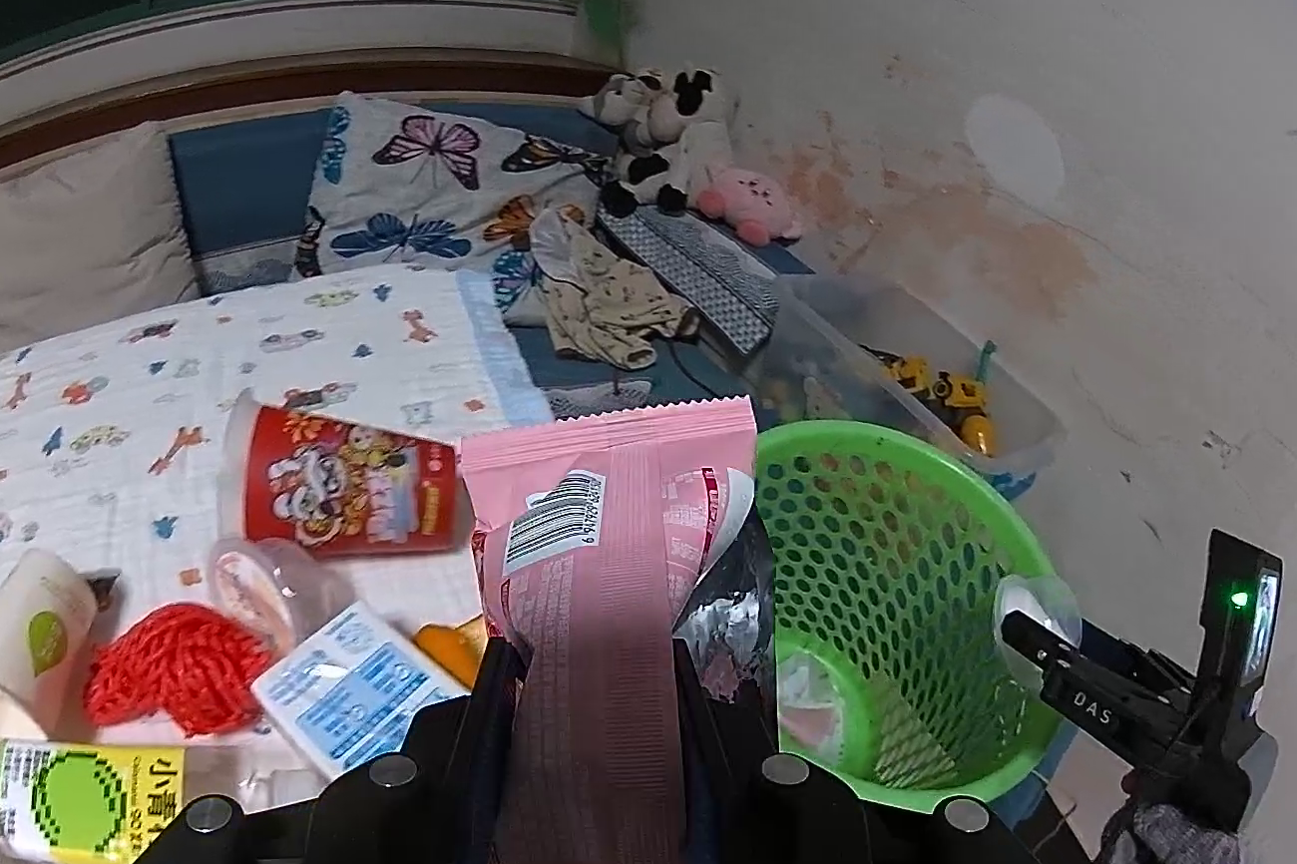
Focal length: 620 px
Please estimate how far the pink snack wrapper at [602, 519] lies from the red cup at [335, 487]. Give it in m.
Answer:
0.182
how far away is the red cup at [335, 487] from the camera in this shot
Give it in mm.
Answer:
268
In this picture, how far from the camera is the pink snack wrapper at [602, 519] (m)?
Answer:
0.130
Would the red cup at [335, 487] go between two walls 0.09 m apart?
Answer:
yes
